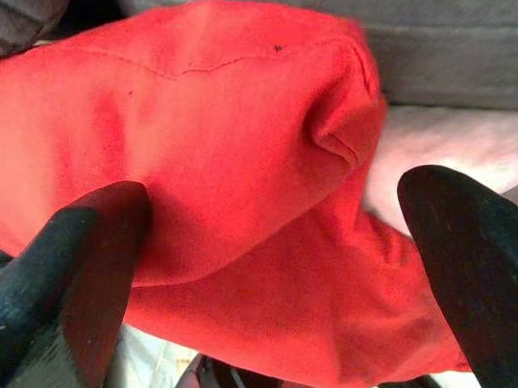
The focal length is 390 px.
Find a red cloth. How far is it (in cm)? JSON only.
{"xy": [243, 109], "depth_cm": 8.7}
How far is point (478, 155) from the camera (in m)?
0.182
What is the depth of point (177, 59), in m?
0.102
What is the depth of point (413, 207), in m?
0.092
